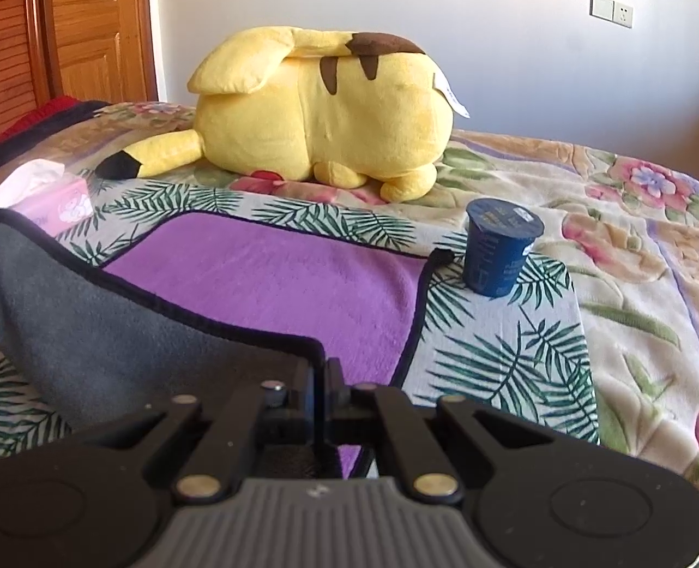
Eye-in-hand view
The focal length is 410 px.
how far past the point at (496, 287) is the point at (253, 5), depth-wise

1.018 m

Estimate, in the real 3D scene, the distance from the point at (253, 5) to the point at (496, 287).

1.623 m

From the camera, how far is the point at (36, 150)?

0.582 m

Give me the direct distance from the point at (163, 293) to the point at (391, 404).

0.276 m

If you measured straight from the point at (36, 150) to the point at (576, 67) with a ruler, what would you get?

1.619 m

